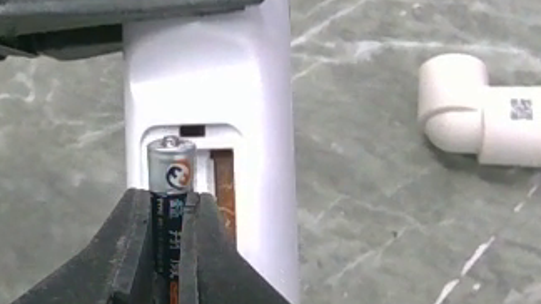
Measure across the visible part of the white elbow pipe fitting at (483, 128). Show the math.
True span ≈ 4.5 cm
Opposite edges: (482, 165), (487, 73)
Span in the image = √((487 − 482)² + (165 − 73)²) = 92 px
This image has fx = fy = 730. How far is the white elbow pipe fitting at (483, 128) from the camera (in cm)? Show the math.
Distance from the camera = focal length × true span ÷ span in the image = 730 × 4.5 ÷ 92 = 35.7 cm
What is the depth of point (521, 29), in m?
0.385
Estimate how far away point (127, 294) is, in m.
0.092
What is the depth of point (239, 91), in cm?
18.0
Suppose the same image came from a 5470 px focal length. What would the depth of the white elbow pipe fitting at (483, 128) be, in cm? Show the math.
Distance from the camera = focal length × true span ÷ span in the image = 5470 × 4.5 ÷ 92 = 267.6 cm
